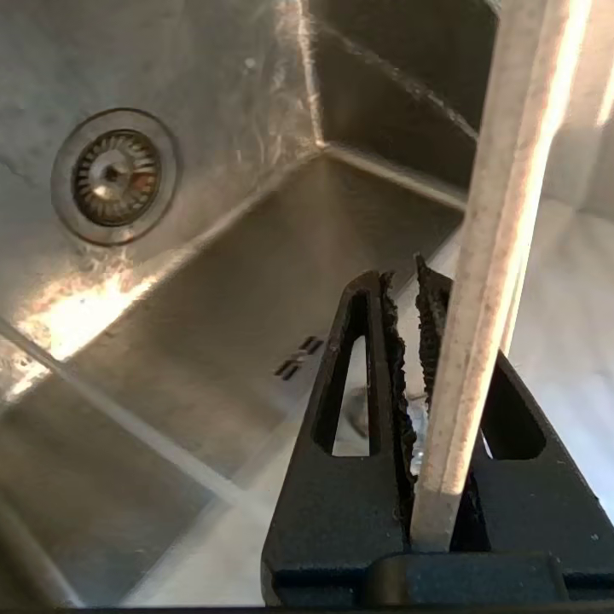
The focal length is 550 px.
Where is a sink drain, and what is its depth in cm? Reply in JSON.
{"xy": [114, 171], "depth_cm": 45.2}
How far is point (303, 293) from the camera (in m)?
0.516
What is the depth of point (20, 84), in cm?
36.5
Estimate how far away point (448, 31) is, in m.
0.456
